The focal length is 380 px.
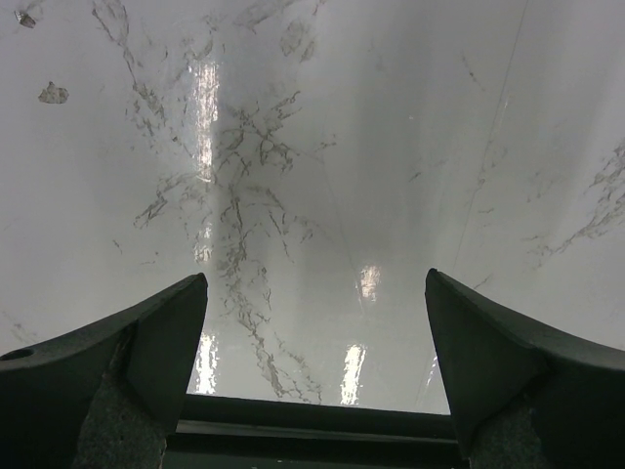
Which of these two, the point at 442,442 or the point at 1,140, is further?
the point at 442,442

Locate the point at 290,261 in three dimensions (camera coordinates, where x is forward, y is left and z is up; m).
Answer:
(0.168, 0.012, -0.011)

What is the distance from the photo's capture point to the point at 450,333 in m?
0.122

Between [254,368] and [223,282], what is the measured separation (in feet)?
0.164

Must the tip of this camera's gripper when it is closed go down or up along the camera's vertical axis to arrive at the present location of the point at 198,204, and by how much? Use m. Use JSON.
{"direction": "up", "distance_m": 0.032}

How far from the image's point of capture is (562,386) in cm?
6.7

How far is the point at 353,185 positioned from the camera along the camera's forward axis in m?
0.156

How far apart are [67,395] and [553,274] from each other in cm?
18.6

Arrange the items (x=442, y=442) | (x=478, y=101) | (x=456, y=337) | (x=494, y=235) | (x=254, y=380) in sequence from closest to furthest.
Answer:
1. (x=456, y=337)
2. (x=478, y=101)
3. (x=494, y=235)
4. (x=254, y=380)
5. (x=442, y=442)

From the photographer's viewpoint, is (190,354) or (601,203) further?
(601,203)

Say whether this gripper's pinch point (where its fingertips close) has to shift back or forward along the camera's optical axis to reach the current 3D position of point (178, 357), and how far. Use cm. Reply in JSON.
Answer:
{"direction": "back", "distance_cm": 2.9}

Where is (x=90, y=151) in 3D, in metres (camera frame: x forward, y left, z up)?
(0.149, 0.090, 0.033)

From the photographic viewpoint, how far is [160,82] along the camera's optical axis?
0.461ft

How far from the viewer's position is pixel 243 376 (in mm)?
192

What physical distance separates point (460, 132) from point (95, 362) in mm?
141

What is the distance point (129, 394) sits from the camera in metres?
0.090

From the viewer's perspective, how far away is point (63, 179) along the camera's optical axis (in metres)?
0.153

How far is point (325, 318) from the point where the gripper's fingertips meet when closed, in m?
0.037

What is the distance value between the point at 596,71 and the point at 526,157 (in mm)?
38

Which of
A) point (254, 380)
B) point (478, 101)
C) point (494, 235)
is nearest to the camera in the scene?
point (478, 101)

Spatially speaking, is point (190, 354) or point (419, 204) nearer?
point (190, 354)

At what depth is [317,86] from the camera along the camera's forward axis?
142mm

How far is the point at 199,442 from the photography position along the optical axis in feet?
0.693

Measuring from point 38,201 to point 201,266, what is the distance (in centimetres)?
7.1

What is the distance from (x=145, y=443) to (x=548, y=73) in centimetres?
17.9

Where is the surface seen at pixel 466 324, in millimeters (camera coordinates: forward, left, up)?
(110, -43, -26)

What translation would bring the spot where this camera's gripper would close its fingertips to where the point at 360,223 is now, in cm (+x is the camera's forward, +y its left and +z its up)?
(1.3, -2.0, 2.4)
